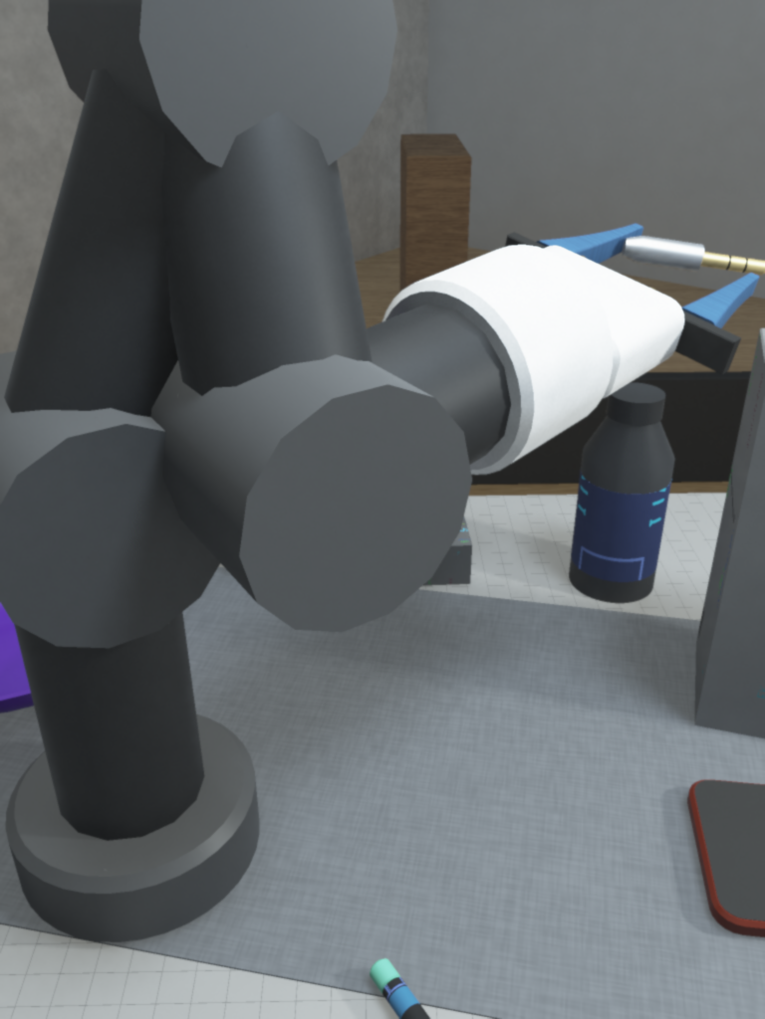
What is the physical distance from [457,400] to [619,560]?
0.888 feet

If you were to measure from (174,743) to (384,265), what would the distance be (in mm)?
3722

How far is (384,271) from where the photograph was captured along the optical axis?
380.6 cm

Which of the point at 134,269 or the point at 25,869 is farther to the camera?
the point at 25,869

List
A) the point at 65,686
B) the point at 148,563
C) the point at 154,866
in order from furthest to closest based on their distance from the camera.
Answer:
the point at 154,866 → the point at 65,686 → the point at 148,563

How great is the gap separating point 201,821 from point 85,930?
56 millimetres

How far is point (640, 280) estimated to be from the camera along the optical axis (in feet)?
12.06

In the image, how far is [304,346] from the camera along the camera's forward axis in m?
0.25

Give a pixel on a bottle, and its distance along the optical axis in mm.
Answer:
[623, 499], 506 mm

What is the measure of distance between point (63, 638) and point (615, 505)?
32.5cm

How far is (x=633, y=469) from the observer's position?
498mm

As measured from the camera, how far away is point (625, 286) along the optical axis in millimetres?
363

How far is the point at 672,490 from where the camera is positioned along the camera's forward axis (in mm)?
2128

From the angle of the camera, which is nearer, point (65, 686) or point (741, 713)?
point (65, 686)

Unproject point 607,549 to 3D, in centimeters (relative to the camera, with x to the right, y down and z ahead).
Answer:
(12.7, 2.3, 52.4)

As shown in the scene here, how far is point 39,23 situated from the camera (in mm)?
2561

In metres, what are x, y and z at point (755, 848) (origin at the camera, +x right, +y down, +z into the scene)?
(0.151, 0.137, 0.374)

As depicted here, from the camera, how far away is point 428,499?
26.3 centimetres
